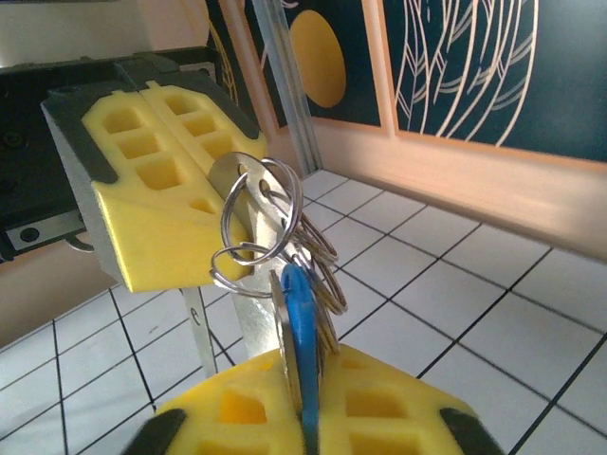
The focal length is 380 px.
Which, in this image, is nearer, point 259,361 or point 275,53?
point 259,361

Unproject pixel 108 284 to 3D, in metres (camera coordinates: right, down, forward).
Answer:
(-0.368, 0.101, 0.704)

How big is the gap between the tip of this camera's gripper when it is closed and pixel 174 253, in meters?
0.046

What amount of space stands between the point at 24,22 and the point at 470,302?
46.1 centimetres

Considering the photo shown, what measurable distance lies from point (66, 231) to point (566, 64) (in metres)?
0.480

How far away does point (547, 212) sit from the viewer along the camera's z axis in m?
0.492

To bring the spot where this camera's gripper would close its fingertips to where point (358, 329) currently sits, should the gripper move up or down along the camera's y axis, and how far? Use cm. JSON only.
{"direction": "down", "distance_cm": 8.5}

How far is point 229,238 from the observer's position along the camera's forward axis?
0.305 ft

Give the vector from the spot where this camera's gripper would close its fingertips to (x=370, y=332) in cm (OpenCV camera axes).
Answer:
(7.8, 8.6, 35.5)

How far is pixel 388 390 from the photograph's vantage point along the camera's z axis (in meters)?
0.070

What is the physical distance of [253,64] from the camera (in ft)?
2.488

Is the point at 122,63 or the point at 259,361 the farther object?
the point at 122,63

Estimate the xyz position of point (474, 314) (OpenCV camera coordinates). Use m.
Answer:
(0.198, 0.095, 0.429)

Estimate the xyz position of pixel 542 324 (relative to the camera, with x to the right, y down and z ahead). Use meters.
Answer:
(0.255, 0.099, 0.396)

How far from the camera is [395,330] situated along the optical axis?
0.441m

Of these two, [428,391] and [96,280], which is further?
[96,280]

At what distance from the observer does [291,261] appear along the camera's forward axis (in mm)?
83

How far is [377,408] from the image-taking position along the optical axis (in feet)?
0.235

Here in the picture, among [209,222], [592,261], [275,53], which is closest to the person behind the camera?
[209,222]

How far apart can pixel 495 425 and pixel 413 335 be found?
121mm

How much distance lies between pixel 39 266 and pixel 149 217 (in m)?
0.704

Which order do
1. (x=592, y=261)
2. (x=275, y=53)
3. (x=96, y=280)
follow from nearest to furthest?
(x=592, y=261) < (x=96, y=280) < (x=275, y=53)

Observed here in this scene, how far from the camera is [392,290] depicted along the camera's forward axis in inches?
19.44

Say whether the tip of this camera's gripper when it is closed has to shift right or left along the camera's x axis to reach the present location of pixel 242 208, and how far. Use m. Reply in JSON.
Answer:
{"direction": "left", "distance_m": 0.017}

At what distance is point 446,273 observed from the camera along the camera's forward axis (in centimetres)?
49.4

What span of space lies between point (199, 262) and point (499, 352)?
0.385m
